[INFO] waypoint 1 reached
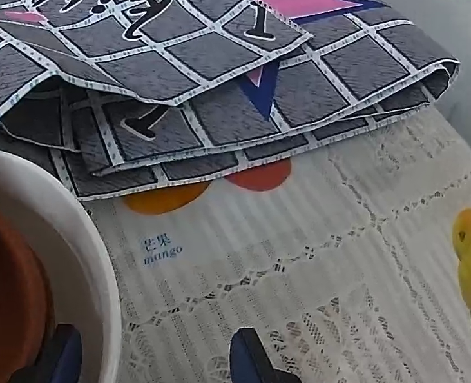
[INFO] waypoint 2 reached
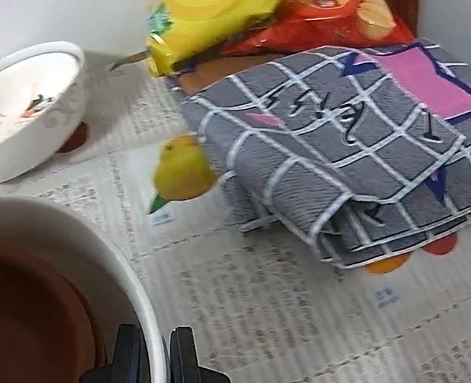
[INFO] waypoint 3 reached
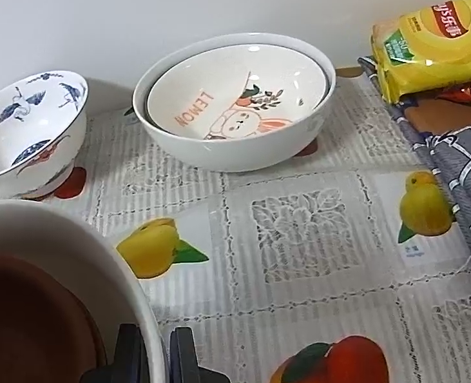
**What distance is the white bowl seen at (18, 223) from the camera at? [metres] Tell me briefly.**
About 0.11 metres.

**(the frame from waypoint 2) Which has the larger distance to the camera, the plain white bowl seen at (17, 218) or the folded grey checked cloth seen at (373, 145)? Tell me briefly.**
That would be the folded grey checked cloth.

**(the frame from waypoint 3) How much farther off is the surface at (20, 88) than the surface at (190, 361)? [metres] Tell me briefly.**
by 0.34 metres

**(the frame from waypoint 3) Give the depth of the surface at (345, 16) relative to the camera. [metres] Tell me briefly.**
About 0.45 metres from the camera.

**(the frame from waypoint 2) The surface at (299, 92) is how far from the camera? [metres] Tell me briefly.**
It's 0.31 metres away.

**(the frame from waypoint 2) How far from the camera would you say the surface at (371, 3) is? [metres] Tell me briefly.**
Somewhere near 0.35 metres.

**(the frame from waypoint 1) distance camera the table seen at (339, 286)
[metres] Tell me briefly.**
I'd estimate 0.16 metres.

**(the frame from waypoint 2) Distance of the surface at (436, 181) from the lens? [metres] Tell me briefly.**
Roughly 0.27 metres from the viewpoint.

